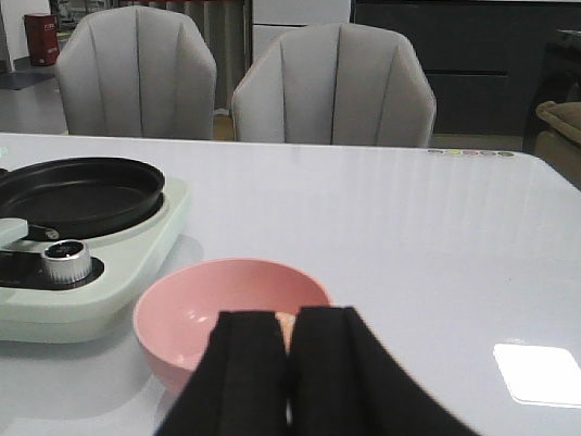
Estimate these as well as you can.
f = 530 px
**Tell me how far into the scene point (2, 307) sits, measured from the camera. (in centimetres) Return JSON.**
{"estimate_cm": 36.0}

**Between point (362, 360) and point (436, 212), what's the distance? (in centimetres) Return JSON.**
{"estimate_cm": 59.7}

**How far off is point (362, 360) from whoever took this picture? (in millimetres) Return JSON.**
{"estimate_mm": 91}

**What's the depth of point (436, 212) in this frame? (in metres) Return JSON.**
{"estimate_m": 0.664}

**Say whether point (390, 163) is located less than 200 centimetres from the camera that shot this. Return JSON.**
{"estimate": true}

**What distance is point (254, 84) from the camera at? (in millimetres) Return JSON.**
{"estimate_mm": 1273}

